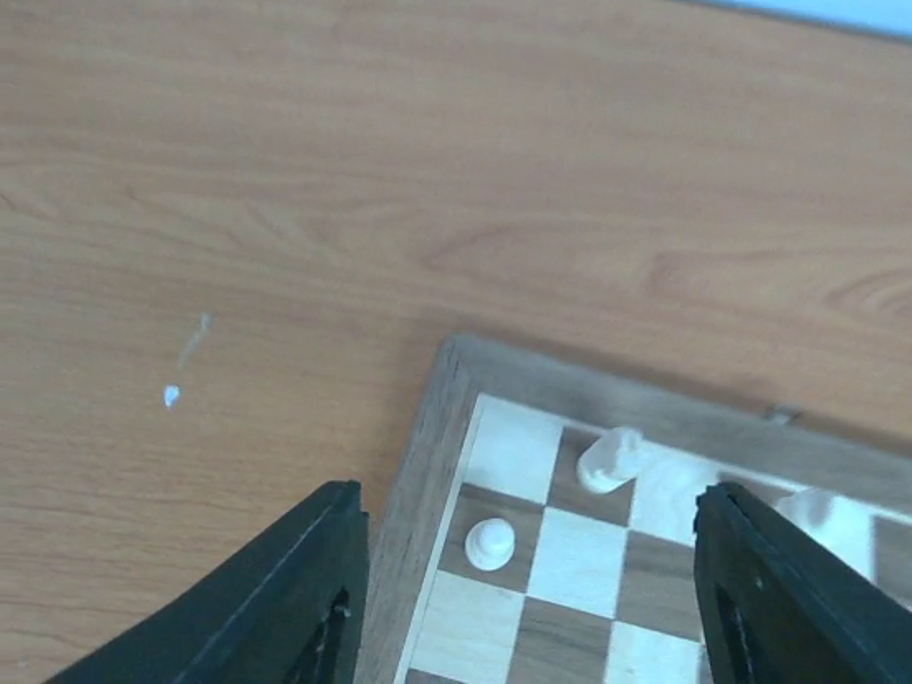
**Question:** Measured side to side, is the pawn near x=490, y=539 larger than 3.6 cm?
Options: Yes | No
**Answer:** No

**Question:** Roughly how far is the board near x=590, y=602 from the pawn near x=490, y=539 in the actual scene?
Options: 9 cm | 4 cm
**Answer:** 4 cm

